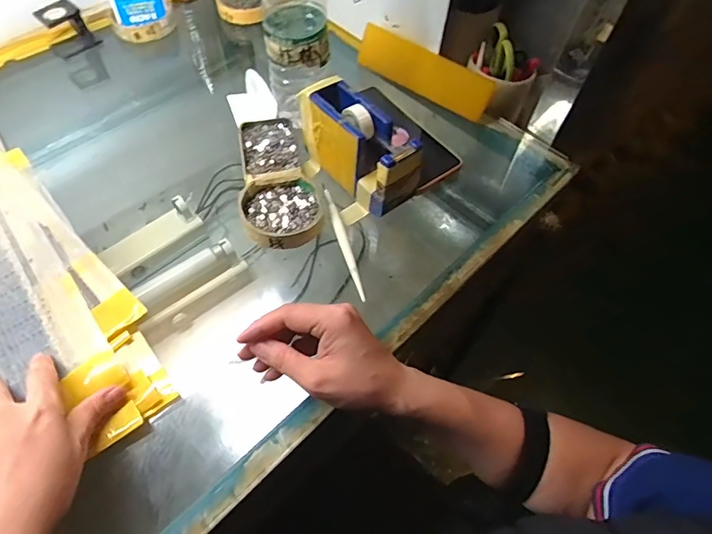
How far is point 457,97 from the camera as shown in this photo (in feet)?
1.91

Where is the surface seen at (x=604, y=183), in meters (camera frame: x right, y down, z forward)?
(0.560, -0.187, 1.041)

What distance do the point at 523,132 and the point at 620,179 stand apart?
1.952 ft

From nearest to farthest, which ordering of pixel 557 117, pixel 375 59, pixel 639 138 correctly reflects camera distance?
pixel 557 117 → pixel 375 59 → pixel 639 138

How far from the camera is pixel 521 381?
1.24 metres

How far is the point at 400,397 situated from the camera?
34.3cm

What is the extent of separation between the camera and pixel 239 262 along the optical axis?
1.967 feet

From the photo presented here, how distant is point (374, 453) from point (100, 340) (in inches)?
13.97

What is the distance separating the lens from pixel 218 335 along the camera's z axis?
59.8cm

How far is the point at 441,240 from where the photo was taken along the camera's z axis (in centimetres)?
70.7

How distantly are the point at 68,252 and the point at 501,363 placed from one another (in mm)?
1065

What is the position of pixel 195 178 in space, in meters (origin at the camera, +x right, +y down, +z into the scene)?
(-0.251, -0.138, 0.721)

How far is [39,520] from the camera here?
0.26 metres

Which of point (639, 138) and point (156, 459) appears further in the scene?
point (639, 138)

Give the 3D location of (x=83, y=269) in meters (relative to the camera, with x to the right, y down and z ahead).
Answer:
(-0.246, 0.002, 0.418)

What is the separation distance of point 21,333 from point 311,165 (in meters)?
0.31

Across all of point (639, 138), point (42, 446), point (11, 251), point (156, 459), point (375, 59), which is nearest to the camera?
point (42, 446)

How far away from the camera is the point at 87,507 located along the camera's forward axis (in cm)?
31.9

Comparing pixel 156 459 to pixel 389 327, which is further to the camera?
pixel 389 327

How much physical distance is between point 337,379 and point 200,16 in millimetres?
669

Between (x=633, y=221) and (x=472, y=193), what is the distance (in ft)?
2.77

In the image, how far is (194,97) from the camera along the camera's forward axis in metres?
0.82

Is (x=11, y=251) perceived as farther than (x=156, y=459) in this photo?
Yes
